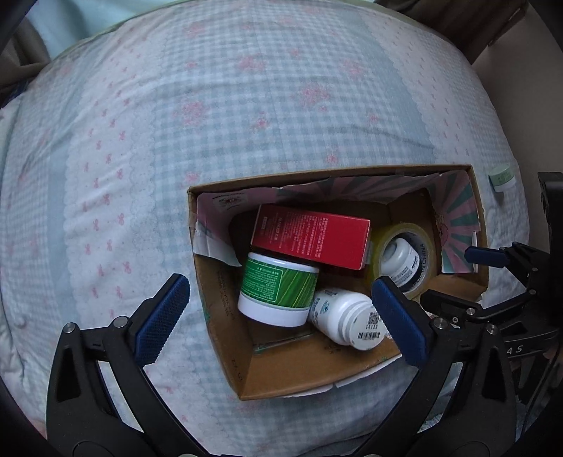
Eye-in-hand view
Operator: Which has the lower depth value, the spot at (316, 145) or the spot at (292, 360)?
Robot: The spot at (292, 360)
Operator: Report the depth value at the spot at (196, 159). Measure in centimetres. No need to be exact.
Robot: 24 cm
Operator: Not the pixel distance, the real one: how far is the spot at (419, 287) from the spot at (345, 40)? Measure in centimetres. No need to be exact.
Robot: 44 cm
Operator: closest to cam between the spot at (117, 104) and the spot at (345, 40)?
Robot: The spot at (117, 104)
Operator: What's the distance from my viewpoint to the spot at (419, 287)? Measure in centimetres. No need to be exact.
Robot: 22 cm
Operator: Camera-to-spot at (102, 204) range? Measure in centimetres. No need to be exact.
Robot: 21 cm
